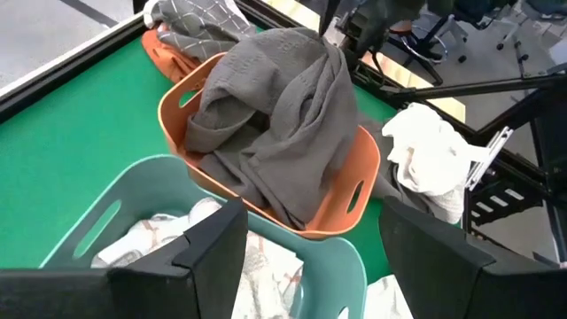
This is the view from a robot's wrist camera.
(1) One statement says the white towel at column 434, row 154 is right of the image centre; another says it is left. Which should be accepted, the second or the first?
Solution: The first.
(2) If you stood where the camera is, facing the same way, which way, right or left, would you turn your head to look straight at the white towel at column 434, row 154?
Solution: Right.
